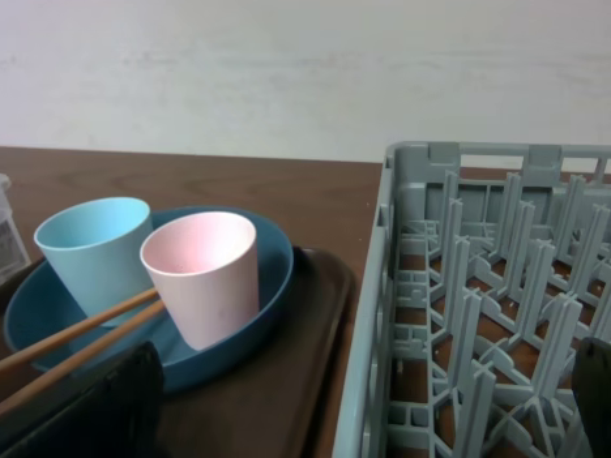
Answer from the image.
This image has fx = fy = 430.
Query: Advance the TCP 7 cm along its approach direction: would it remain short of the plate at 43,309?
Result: yes
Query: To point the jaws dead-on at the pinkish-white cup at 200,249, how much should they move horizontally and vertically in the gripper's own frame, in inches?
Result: It's 4.6 in left and 3.1 in down in the gripper's frame.
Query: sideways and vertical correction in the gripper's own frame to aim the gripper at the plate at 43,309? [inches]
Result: Aligning the claw with the plate at 43,309 in the gripper's frame takes 9.1 in left and 4.6 in down.
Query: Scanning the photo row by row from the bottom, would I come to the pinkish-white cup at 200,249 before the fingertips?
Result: No.
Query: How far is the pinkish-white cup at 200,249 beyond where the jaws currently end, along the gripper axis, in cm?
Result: About 20.3 cm along the axis.
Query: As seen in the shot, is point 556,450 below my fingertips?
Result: Yes.
